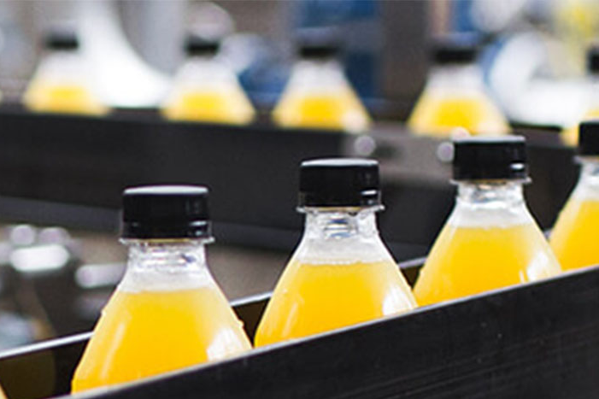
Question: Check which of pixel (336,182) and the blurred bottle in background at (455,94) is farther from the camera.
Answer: Between the blurred bottle in background at (455,94) and pixel (336,182), the one that lies farther from the camera is the blurred bottle in background at (455,94).

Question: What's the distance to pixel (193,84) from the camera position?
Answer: Pixel (193,84) has a depth from the camera of 77.8 inches.

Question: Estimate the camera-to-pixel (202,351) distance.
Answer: The range from the camera to pixel (202,351) is 35.1 inches.

